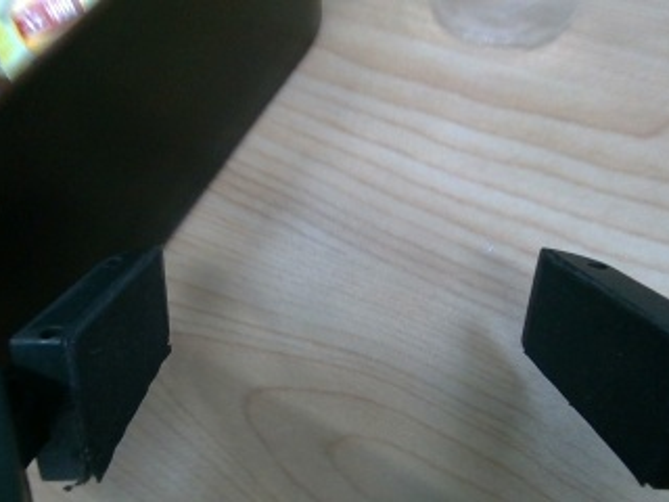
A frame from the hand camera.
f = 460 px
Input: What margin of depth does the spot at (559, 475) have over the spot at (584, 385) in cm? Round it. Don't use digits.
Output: two centimetres
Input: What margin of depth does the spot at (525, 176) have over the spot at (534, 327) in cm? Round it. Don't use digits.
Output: four centimetres
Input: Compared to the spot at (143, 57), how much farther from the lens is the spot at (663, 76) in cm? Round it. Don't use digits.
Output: six centimetres
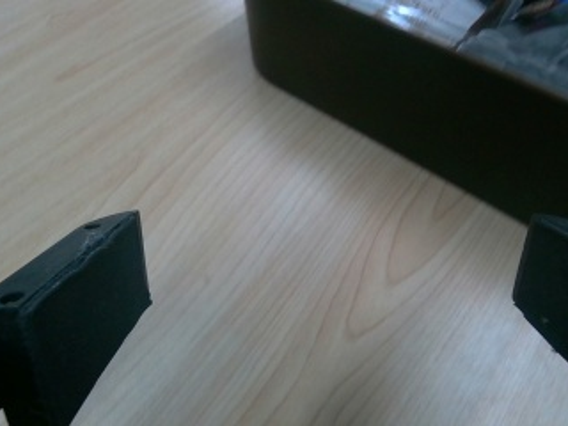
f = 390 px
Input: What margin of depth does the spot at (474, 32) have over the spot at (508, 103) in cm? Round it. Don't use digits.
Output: six centimetres
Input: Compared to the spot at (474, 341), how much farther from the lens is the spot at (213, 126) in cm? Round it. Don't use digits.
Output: six centimetres
